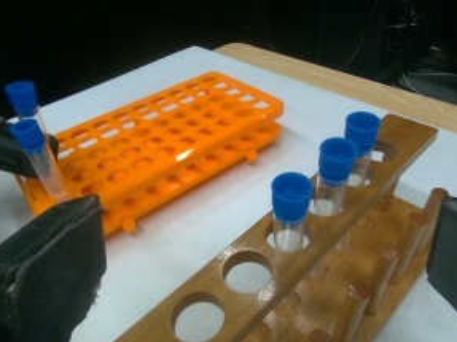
Would a gripper nudging the orange rack at (140, 153) straight to the image's closest side edge push it left or right?
left
If a printed copy of the photo were rotated by 180 degrees twice, where would the orange rack at (140, 153) be, right or left?
left
